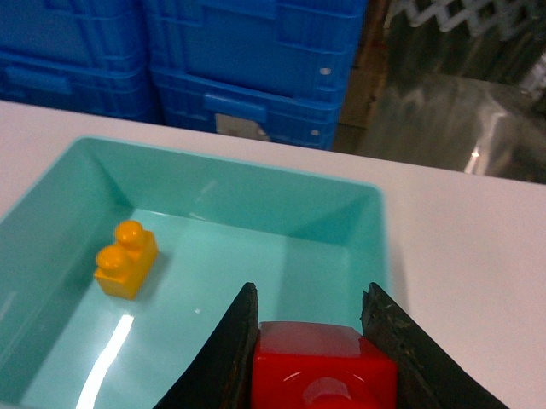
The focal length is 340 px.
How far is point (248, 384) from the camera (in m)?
0.08
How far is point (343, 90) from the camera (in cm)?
53.8
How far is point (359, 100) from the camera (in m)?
0.96
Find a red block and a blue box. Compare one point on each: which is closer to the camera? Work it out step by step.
Red block: pixel (310, 365), depth ≈ 7.1 cm
Blue box: pixel (291, 48), depth ≈ 47.8 cm
Comparison: 7.1 < 47.8
Closer to the camera: red block
